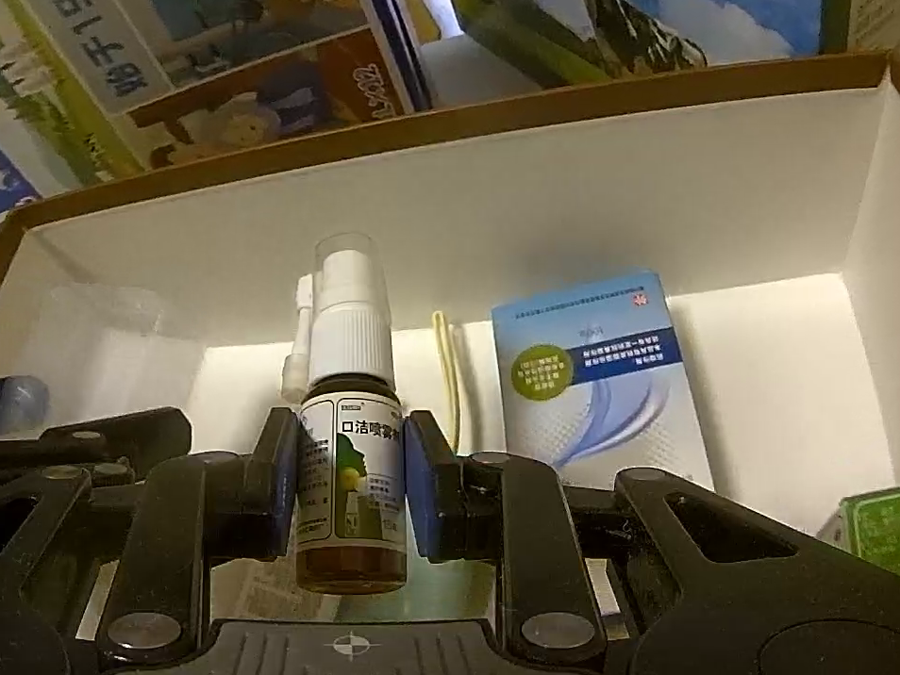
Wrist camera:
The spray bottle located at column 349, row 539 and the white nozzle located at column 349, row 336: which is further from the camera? white nozzle
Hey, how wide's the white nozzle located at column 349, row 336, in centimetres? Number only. 1.6
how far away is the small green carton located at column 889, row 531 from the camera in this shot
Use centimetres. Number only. 14.1
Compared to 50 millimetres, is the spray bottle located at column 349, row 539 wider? no
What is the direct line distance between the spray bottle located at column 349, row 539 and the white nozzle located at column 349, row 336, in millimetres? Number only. 45
